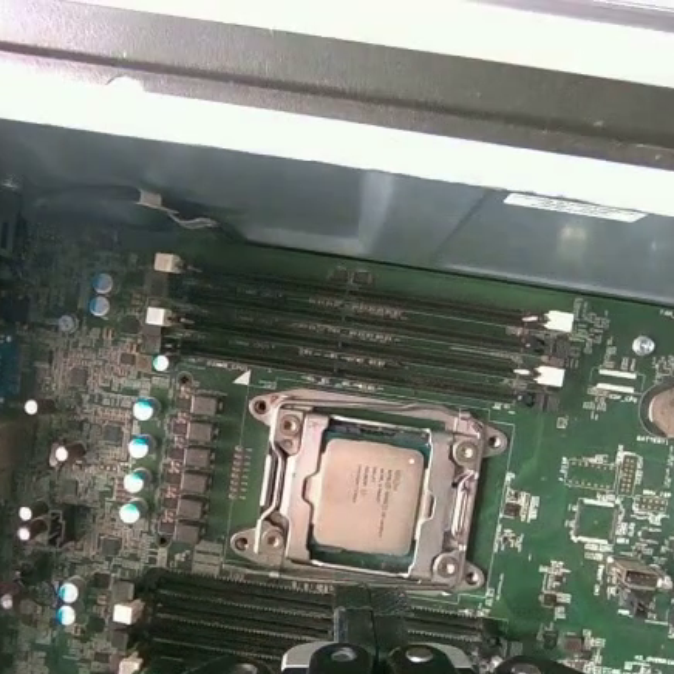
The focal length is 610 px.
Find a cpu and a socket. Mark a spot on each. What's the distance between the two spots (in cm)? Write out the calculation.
Cpu: pixel (368, 492), depth ~ 24.2 cm
Socket: pixel (289, 512), depth ~ 24.4 cm
Gap in the image plane ~ 3.2 cm
Depth gap = 24.4 - 24.2 = 0.2 cm
Distance = sqrt(gap in the image plane**2 + depth gap**2) = sqrt(3.2**2 + 0.2**2) = 3.2 cm
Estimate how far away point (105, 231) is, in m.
0.248
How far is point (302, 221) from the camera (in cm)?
21.0
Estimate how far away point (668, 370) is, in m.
0.246
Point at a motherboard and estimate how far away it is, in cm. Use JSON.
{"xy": [582, 512], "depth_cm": 25.0}
